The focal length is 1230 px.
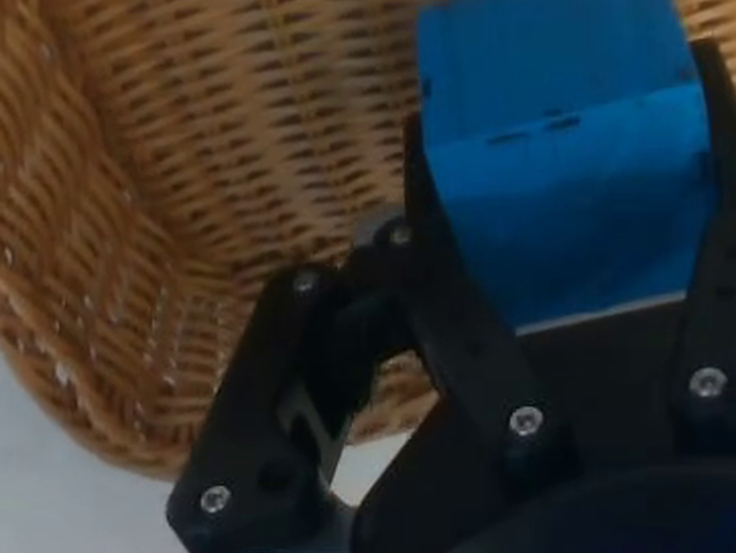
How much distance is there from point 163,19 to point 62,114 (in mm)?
35

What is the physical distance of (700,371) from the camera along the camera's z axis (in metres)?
0.136

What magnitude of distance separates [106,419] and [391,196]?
9.7 centimetres

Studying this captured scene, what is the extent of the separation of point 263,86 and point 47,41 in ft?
0.175

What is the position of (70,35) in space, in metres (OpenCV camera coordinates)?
(-0.074, -0.060, 0.313)

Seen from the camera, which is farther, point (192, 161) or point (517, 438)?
point (192, 161)

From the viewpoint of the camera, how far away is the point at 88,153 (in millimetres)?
323

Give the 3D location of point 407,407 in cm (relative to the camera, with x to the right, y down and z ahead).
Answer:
(1.0, 3.4, 32.2)

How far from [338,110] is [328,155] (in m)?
0.014

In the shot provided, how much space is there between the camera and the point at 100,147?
32.9cm

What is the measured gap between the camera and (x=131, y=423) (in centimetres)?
32.9

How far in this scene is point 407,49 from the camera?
316 millimetres

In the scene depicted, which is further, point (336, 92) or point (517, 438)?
point (336, 92)

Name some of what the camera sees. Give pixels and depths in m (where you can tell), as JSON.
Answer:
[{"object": "basket", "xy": [133, 59], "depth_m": 0.317}, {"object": "blue cube", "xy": [566, 143]}]

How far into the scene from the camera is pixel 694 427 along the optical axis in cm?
13.2

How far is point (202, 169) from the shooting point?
33.7 centimetres

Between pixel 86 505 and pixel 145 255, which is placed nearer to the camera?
pixel 145 255

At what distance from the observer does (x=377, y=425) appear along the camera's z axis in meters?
0.326
